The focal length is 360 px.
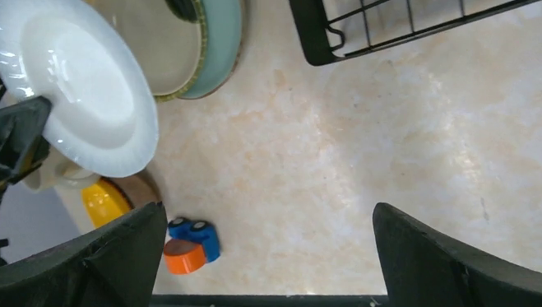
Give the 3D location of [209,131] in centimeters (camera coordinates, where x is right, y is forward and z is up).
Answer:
(-8.1, 46.9, 2.9)

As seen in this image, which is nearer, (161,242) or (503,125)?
(161,242)

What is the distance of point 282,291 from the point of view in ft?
1.67

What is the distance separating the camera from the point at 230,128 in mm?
447

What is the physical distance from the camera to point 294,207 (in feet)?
1.44

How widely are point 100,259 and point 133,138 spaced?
0.24 metres

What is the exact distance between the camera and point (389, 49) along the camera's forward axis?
31.2 centimetres

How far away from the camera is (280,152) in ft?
1.38

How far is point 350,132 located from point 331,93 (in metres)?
0.04

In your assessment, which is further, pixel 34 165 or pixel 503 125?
pixel 34 165

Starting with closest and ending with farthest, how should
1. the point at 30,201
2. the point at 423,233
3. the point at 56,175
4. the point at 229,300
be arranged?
the point at 423,233 → the point at 56,175 → the point at 229,300 → the point at 30,201

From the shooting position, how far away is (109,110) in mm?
336

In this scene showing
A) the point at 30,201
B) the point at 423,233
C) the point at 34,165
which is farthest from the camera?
the point at 30,201

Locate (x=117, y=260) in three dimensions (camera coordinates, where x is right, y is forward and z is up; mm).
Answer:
(-44, 101, -31)

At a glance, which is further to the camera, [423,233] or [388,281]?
[388,281]

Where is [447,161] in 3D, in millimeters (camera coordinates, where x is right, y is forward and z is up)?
(160, 319, -7)

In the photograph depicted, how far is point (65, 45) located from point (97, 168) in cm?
11.8

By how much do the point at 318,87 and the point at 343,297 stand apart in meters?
0.27

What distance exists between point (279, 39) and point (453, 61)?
16.7 centimetres

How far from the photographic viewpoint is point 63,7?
0.27 m

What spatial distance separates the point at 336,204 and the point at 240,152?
0.450 ft

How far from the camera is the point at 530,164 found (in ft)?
0.93

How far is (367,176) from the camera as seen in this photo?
369 mm
